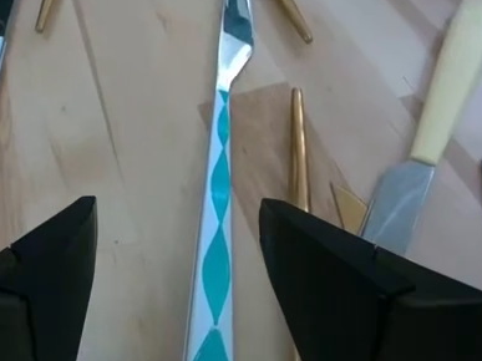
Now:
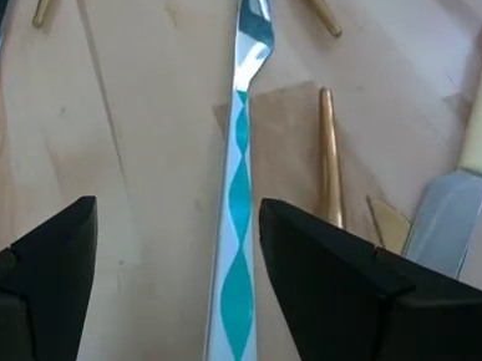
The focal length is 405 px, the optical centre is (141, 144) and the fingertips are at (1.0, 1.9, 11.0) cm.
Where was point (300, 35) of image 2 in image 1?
[276, 41]
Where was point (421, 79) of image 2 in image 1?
[382, 81]
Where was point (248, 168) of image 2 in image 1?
[228, 158]
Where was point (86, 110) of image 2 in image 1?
[85, 108]
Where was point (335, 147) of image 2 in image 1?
[304, 141]
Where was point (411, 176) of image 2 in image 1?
[369, 165]
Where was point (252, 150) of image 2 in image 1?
[232, 142]
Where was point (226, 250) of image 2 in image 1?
[207, 230]
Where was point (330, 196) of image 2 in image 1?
[299, 183]
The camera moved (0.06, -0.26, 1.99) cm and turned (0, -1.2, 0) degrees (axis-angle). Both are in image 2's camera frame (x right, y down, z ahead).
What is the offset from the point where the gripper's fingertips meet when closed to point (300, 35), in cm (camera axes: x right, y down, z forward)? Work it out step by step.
In image 1: (276, 41)
Lens distortion: small, but the point shifts too little to triangulate reliably
Estimated depth ≈ 18.5 cm
Right of the camera = (x − centre x) × depth ÷ focal length = (300 − 141) × 18.5 ÷ 405 = 7.3 cm
Down from the camera = (y − centre y) × depth ÷ focal length = (35 − 144) × 18.5 ÷ 405 = -5.0 cm
From the fingertips = (right, down, depth) − fingertips = (7.3, -5.0, 18.5) − (1.0, 1.9, 11.0) = (6.3, -6.9, 7.5) cm
Would closing now pinch that exact spot? no
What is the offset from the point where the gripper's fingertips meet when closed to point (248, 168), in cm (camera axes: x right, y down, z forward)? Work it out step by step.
In image 1: (228, 158)
Lens distortion: small
Without the rotation = (228, 158) rotated by (0, 1.2, 0) degrees = (237, 158)
Shift in x = 237 − 248 = -11 px
Pixels from centre = 237 − 141 = 96 px
Depth = (focal length × move right − pixels from centre × move ahead) ÷ shift = (405 × 0.06 − 96 × 1.99) ÷ (-11) = (24.3 − 191.04) ÷ (-11) = -166.74 ÷ (-11) = 15.2 cm
Right of the camera = (x − centre x) × depth ÷ focal length = (248 − 141) × 15.2 ÷ 405 = 4.0 cm
Down from the camera = (y − centre y) × depth ÷ focal length = (168 − 144) × 15.2 ÷ 405 = 0.9 cm
From the fingertips = (right, down, depth) − fingertips = (4.0, 0.9, 15.2) − (1.0, 1.9, 11.0) = (3.0, -1.0, 4.2) cm
Would closing now pinch that exact spot? no
